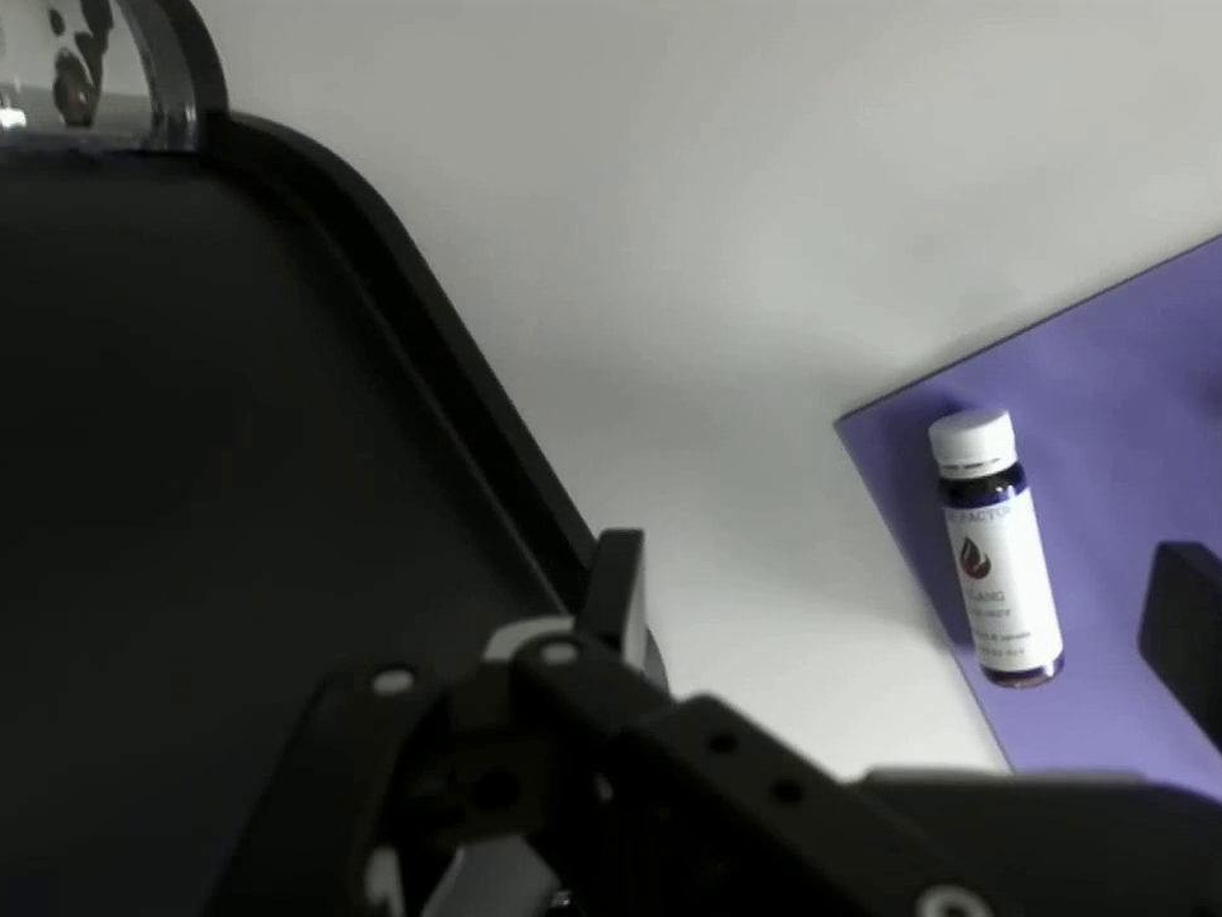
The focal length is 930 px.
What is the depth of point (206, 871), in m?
0.17
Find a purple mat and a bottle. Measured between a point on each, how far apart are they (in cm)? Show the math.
Purple mat: at (1128, 383), depth ≈ 25.4 cm
Bottle: at (1002, 559), depth ≈ 24.8 cm
Difference in the image plane ≈ 5.9 cm
Depth difference = 25.4 − 24.8 = 0.6 cm
Total distance = √(difference in the image plane² + depth difference²) = √(5.9² + 0.6²) = 5.9 cm
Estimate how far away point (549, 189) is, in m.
0.27
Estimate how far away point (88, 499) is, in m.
0.18
